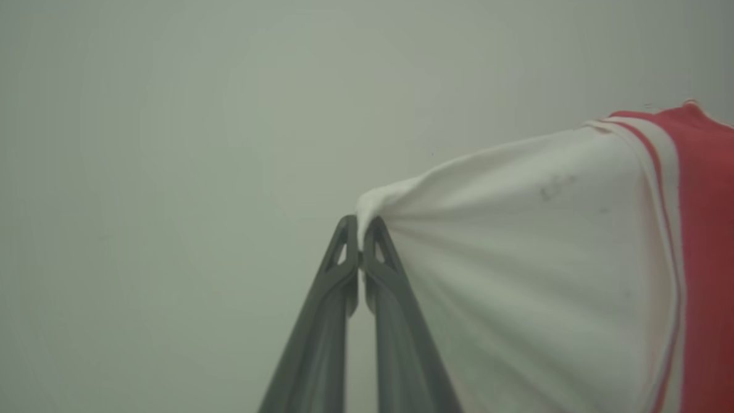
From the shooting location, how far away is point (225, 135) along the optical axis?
1.467 ft

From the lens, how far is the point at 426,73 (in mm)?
489

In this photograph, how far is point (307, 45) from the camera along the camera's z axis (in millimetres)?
466

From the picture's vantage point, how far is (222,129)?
1.465 ft

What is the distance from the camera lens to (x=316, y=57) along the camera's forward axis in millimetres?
468

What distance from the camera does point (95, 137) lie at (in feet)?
1.291

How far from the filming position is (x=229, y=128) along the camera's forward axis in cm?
44.6

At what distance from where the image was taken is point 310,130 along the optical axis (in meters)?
0.469
